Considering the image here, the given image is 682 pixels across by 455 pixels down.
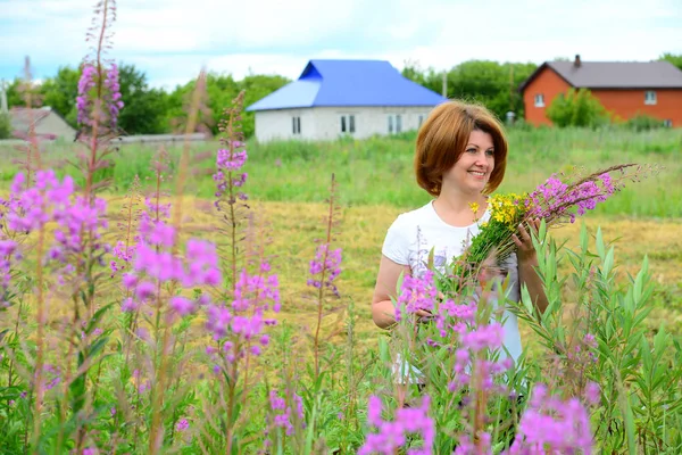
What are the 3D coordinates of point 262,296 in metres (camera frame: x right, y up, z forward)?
(-0.17, -0.15, 1.72)

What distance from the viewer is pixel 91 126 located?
5.69 feet

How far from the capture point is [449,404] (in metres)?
1.99

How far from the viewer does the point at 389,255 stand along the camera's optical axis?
3605 millimetres

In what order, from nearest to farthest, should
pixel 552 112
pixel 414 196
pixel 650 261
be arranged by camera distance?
pixel 650 261
pixel 414 196
pixel 552 112

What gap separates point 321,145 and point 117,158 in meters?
8.19

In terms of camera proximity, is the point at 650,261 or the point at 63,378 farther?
the point at 650,261

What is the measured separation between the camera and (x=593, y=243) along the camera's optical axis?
1030cm

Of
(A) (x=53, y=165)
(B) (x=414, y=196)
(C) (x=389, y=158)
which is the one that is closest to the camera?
(A) (x=53, y=165)

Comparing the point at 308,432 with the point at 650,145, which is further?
the point at 650,145

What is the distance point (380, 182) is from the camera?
1722 cm

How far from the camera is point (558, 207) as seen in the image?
317cm

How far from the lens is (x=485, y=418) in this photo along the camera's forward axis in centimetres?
167

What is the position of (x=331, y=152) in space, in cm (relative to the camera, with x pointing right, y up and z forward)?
(-31, 238, 2489)

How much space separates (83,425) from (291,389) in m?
0.42

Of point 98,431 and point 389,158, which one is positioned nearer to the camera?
point 98,431

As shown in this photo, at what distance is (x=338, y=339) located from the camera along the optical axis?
22.1 feet

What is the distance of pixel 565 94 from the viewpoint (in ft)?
172

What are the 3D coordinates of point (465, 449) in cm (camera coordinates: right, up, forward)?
(22, -39, 136)

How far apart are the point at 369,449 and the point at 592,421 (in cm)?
311

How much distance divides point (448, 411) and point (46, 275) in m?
1.07

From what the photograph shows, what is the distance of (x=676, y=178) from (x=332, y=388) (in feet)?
45.8

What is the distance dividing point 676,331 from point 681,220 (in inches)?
244
